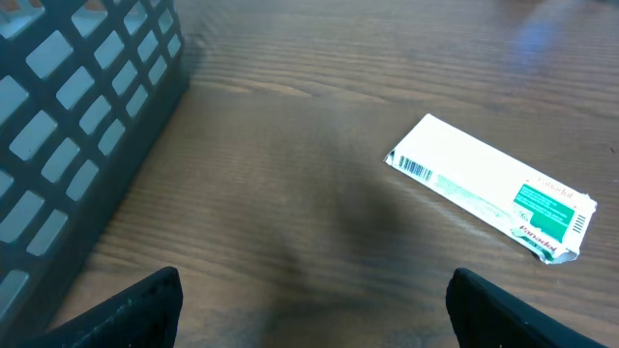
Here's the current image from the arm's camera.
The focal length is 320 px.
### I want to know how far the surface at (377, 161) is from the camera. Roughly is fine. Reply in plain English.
Roughly 25 cm.

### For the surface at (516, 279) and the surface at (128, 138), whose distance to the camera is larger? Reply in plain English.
The surface at (128, 138), it's more distant.

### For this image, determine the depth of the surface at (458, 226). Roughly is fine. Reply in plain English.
22 cm or so.

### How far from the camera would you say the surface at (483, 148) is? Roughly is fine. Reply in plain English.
23 cm from the camera.

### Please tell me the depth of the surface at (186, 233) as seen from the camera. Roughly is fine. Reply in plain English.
It's roughly 23 cm from the lens.

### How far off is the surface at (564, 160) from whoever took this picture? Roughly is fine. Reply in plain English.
Somewhere near 25 cm.

